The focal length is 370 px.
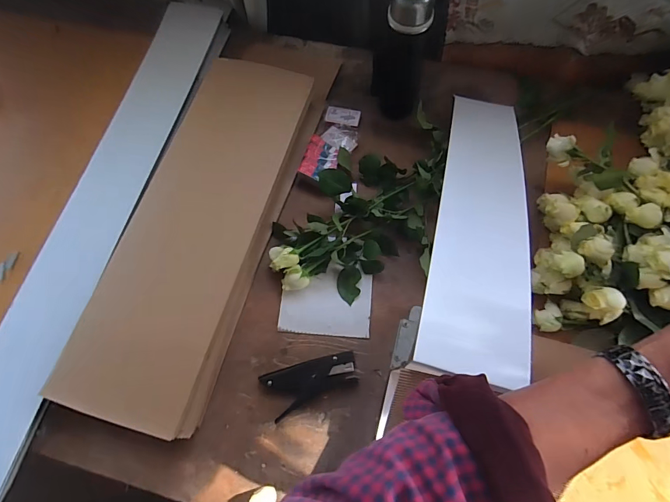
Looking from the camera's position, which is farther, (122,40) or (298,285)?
(122,40)

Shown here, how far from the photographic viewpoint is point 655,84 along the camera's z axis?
0.61 m

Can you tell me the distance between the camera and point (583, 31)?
2.065 feet

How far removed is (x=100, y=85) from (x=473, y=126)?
0.91 metres

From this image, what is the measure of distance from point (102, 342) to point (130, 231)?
0.18 metres

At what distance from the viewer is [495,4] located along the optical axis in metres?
0.63

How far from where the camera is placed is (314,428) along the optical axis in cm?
57.4

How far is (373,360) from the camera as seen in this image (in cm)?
60.1

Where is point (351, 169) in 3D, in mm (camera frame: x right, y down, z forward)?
(32, -155, 693)

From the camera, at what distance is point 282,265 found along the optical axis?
23.83 inches

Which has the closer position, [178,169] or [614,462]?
[614,462]

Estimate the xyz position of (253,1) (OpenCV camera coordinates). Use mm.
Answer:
(-173, -536, 773)

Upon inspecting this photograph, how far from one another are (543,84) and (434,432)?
0.73 metres

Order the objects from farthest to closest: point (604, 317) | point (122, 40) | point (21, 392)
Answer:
point (122, 40) → point (21, 392) → point (604, 317)

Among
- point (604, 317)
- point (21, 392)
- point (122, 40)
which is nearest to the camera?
point (604, 317)

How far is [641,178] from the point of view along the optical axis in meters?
0.56

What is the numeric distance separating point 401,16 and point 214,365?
0.61 metres

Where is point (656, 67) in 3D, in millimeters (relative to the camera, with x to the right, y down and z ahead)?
(598, -342, 649)

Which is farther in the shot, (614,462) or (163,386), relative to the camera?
(163,386)

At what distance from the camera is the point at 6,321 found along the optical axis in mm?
617

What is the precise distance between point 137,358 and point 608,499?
743 mm

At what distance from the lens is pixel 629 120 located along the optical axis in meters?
0.68

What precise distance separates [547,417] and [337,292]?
409 mm
